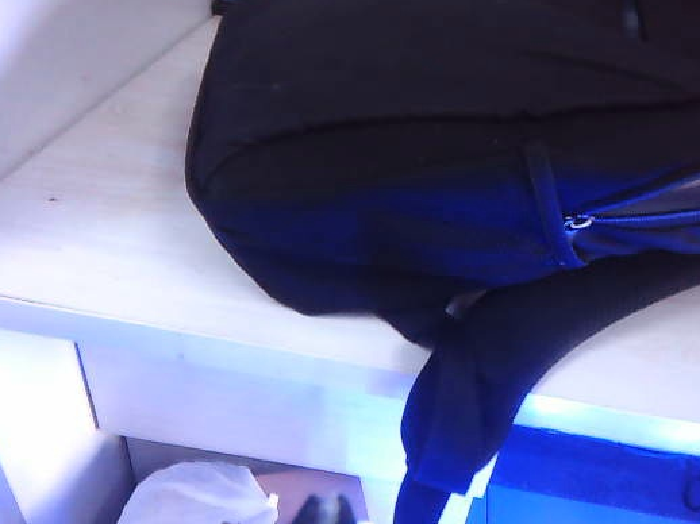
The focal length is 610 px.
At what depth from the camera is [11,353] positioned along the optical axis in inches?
19.12

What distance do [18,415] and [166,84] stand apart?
0.312 metres

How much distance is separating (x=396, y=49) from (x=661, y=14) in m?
0.194

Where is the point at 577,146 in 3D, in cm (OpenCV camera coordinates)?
(11.5, -5.9, 30.5)

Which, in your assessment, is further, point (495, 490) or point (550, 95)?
point (495, 490)

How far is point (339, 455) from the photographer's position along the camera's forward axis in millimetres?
633

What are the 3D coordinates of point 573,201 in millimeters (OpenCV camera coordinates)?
(114, -31, 308)

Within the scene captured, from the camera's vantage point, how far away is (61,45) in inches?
18.94

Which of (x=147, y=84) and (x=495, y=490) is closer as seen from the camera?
(x=147, y=84)

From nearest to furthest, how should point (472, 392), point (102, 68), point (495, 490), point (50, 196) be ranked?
point (472, 392) < point (50, 196) < point (102, 68) < point (495, 490)

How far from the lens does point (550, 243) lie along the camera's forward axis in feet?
1.040

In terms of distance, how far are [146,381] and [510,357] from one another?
1.352ft

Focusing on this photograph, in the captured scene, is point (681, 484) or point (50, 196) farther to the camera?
point (681, 484)

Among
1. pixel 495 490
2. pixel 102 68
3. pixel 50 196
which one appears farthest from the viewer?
pixel 495 490

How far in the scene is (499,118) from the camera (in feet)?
1.032

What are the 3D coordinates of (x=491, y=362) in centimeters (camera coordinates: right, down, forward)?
(7.3, 5.2, 31.4)

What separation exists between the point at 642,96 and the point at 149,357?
1.011 ft

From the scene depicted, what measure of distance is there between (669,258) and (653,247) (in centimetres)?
3.0

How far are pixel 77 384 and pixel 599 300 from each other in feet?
1.568

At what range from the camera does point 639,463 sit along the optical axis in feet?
3.762

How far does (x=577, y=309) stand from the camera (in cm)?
33.5

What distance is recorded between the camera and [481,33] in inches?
13.86

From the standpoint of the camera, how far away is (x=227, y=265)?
0.387 meters
